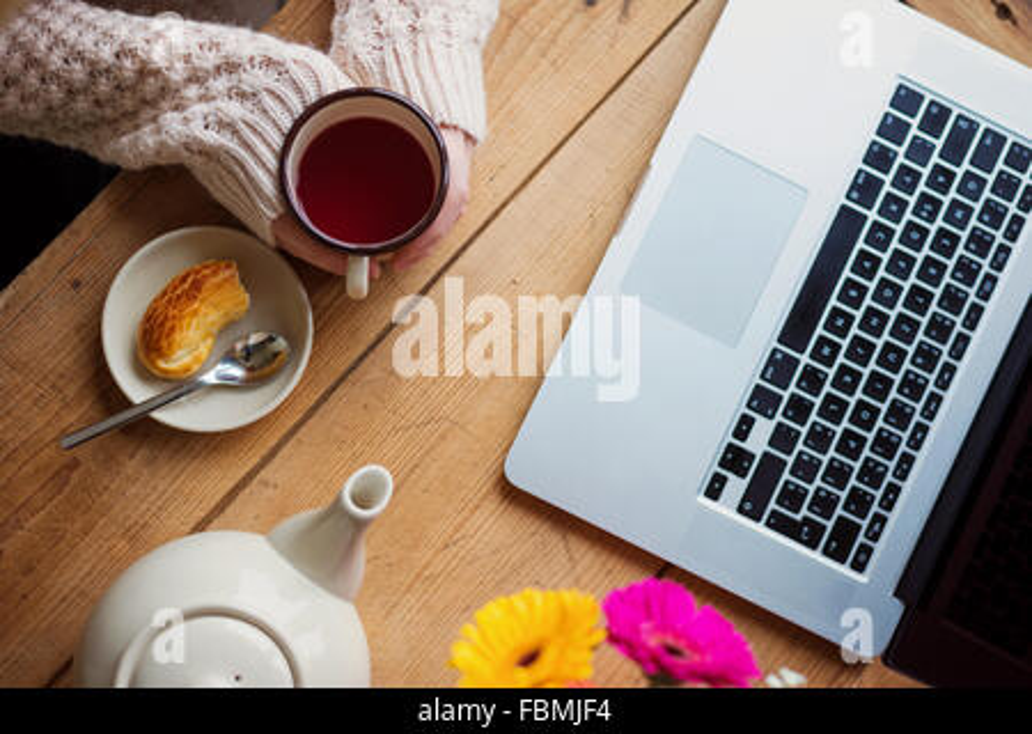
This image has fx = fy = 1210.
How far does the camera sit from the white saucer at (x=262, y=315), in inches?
Looks like 28.5 in.
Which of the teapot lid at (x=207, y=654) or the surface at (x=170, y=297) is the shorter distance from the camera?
Should be the teapot lid at (x=207, y=654).
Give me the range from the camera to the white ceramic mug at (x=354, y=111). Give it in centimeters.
Depth: 67.4 cm.
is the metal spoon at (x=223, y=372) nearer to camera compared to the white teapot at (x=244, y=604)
no
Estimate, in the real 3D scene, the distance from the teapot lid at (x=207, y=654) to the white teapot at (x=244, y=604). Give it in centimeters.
Around 2.9 cm.
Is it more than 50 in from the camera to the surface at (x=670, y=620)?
no
